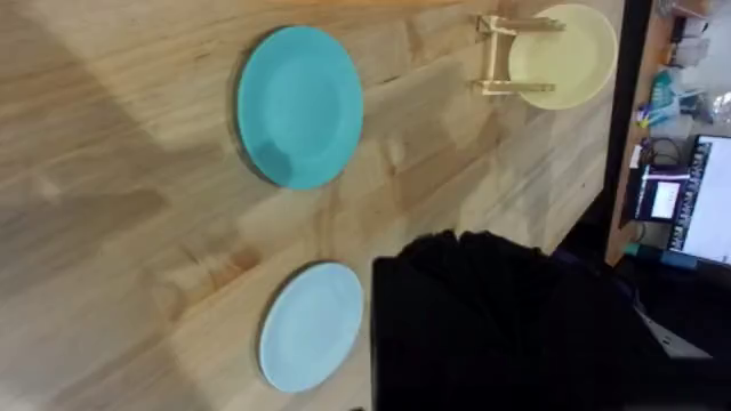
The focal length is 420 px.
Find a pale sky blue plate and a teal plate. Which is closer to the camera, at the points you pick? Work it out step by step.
Pale sky blue plate: at (311, 329), depth ≈ 36.0 cm
Teal plate: at (300, 95), depth ≈ 30.4 cm
Depths: 30.4 < 36.0
Closer to the camera: teal plate
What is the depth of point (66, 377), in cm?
23.1
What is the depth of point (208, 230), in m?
0.276
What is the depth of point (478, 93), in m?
0.488
